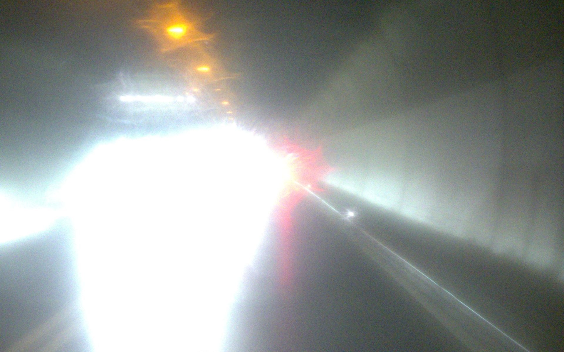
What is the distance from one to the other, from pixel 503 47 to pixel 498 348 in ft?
24.8

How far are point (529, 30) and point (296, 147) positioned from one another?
60.3 feet

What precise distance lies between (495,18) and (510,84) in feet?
5.36

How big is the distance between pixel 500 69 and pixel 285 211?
16.3 m

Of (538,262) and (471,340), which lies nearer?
(471,340)

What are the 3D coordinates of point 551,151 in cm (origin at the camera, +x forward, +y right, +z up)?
(1208, 326, 25)

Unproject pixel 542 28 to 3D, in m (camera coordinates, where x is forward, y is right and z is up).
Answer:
(12.05, 3.14, 1.71)

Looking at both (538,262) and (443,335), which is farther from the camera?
(538,262)

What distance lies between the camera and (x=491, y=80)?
1554 centimetres

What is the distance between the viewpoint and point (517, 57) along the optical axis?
1377cm

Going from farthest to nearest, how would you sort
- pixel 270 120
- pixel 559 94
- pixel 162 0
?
pixel 270 120, pixel 162 0, pixel 559 94

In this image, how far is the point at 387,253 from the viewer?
607 inches

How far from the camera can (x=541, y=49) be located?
1187cm

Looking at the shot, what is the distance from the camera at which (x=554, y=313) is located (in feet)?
29.2

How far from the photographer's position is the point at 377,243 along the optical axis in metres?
17.4

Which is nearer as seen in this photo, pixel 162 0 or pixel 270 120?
pixel 162 0

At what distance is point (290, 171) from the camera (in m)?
31.0

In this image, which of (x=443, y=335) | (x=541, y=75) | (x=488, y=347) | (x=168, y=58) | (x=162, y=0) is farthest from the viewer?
(x=168, y=58)

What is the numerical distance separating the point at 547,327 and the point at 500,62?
7531mm

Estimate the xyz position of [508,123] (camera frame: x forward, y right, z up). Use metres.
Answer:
(15.06, 3.41, 0.72)

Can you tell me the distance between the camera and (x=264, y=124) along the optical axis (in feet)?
101

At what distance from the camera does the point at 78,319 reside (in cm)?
935

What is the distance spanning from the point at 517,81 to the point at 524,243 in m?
2.28
